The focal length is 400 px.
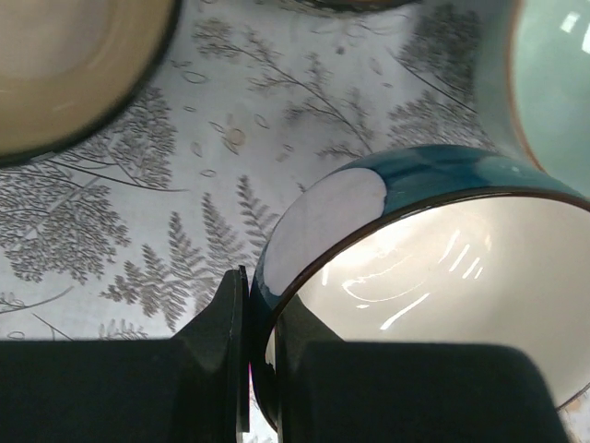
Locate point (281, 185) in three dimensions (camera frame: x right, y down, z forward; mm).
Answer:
(-7, -18, 197)

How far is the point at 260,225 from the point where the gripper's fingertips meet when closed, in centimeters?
5.3

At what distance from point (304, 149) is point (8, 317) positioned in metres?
0.161

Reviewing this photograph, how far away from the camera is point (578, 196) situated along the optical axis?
95mm

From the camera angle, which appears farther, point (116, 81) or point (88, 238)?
point (88, 238)

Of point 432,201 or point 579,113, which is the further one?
point 579,113

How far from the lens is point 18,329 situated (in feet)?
0.582

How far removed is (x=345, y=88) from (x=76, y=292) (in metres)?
0.162

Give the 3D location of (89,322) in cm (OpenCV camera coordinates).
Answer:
(-10.0, 4.9, 18.6)

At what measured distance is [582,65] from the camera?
22.5 centimetres

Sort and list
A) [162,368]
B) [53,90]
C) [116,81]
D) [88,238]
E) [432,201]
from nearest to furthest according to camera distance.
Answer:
[162,368]
[432,201]
[116,81]
[53,90]
[88,238]

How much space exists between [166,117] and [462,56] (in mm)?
152

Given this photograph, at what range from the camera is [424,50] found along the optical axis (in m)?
0.202

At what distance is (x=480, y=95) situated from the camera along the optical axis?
0.204 m

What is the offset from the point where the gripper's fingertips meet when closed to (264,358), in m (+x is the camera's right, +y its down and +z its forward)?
(0.005, 0.013, -0.052)

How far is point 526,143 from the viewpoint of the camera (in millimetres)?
153

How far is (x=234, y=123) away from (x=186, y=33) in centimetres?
4.3

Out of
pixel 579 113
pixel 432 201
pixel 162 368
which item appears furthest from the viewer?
pixel 579 113

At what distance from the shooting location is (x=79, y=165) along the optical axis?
0.171 metres

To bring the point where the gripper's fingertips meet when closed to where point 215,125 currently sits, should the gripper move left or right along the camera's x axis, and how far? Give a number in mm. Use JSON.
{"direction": "left", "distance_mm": 25}

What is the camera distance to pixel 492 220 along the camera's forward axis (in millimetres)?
138

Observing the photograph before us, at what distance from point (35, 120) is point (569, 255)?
173mm

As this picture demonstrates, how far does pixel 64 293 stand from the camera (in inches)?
7.07

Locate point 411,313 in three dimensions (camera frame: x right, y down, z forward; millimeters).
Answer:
(45, 36, 158)

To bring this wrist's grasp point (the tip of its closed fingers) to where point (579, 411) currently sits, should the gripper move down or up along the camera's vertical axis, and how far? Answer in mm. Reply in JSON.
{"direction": "down", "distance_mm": 112}

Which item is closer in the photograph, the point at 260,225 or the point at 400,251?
the point at 400,251

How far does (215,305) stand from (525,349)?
112mm
